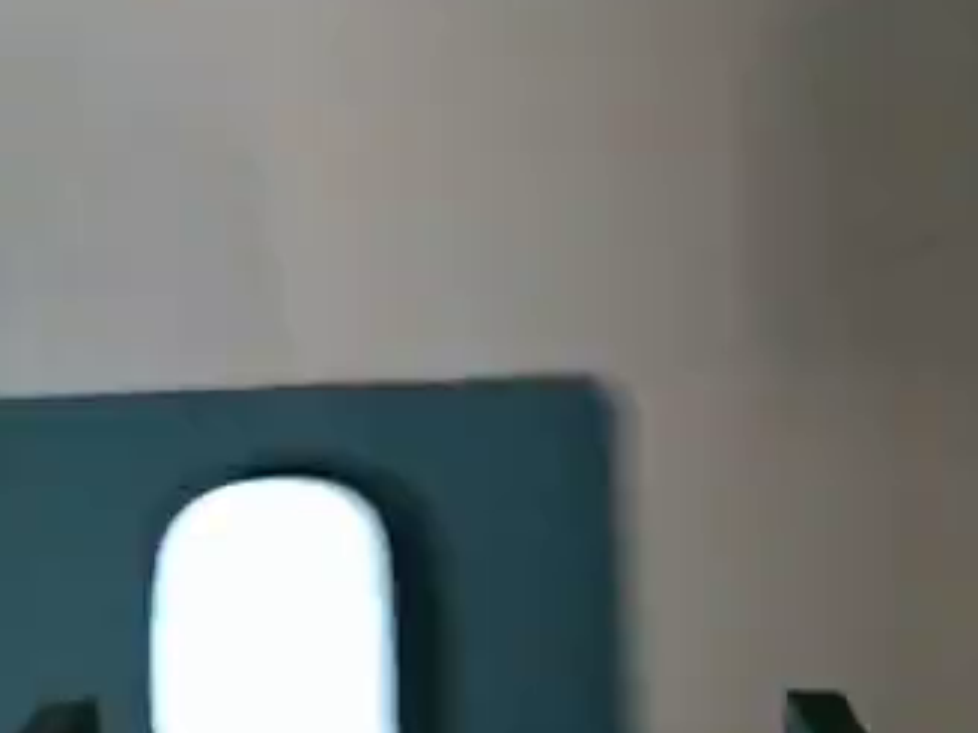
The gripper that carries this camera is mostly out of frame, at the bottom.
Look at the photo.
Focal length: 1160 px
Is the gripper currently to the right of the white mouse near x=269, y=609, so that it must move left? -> yep
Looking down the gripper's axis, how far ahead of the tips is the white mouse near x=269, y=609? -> Looks like 13 cm.
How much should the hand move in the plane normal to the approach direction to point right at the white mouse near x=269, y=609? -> Move the gripper 5 cm left and 4 cm down.
